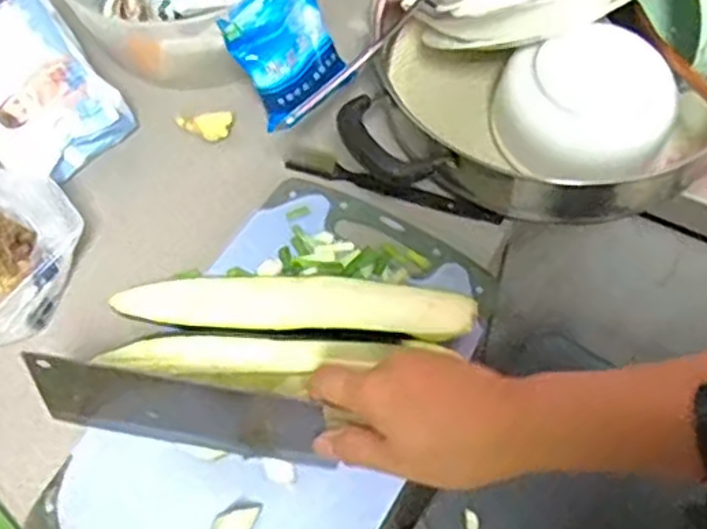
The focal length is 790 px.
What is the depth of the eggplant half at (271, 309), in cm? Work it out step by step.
Opposite edges: (114, 295), (477, 313)
True span ≈ 27.5 cm
Span in the image = √((477 − 114)² + (313 − 295)²) = 363 px
Distance from the camera = focal length × true span ÷ span in the image = 790 × 27.5 ÷ 363 = 59.8 cm
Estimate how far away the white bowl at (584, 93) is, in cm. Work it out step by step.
Opposite edges: (490, 102), (678, 102)
True span ≈ 15.4 cm
Span in the image = 678 − 490 = 188 px
Distance from the camera = focal length × true span ÷ span in the image = 790 × 15.4 ÷ 188 = 64.7 cm
